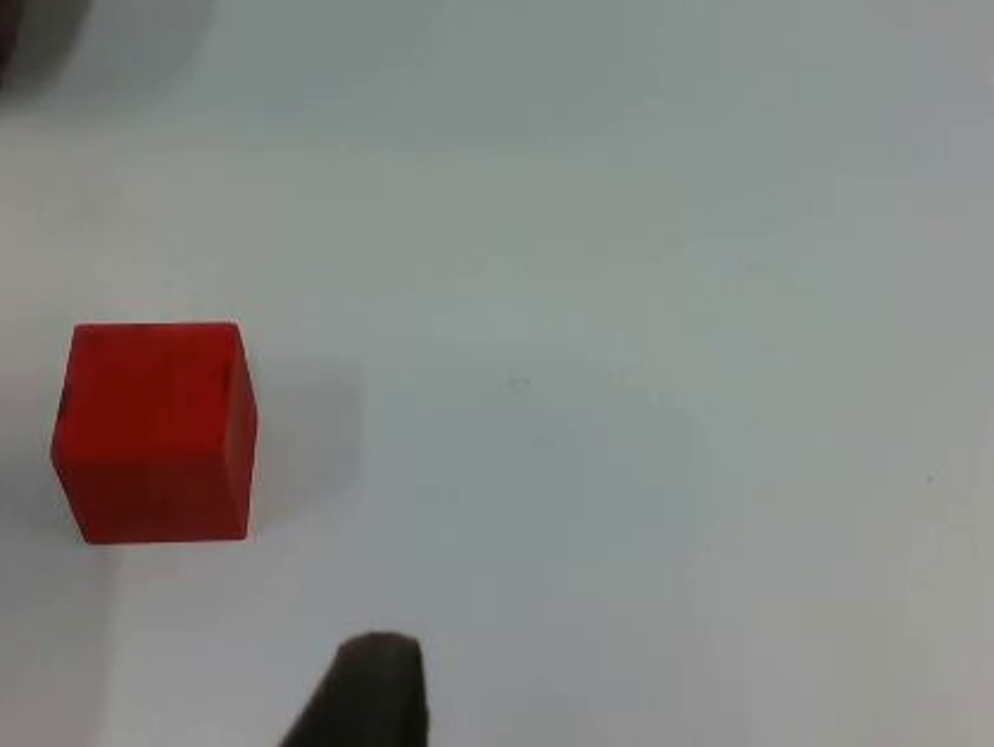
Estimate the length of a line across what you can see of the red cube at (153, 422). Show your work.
Actual size: about 6.7 cm
Opposite edges: (152, 325), (156, 542)
Size in pixels = sqrt((156 - 152)^2 + (542 - 325)^2) = 217 px
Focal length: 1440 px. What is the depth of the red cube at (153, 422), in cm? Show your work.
Depth = focal length * actual size / size in pixels = 1440 * 6.7 / 217 = 44.5 cm
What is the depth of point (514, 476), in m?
0.458
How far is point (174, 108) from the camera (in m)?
0.574
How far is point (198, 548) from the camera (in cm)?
44.3
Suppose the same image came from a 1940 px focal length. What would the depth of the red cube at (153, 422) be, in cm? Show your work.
Depth = focal length * actual size / size in pixels = 1940 * 6.7 / 217 = 59.9 cm
